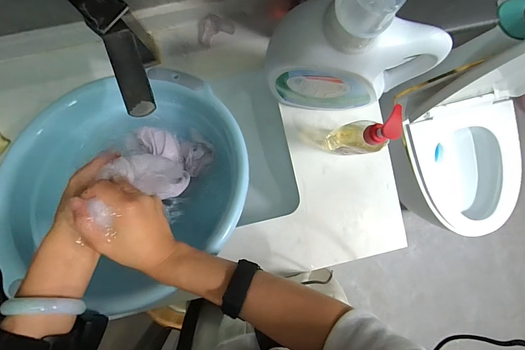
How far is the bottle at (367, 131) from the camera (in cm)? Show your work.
Opposite edges: (323, 148), (402, 116)
Physical span ≈ 12.5 cm
Span in the image = sqrt((402 - 323)^2 + (148 - 116)^2) = 85 px
Focal length ≈ 290 px
Depth = focal length * physical span / span in the image = 290 * 12.5 / 85 = 42.6 cm
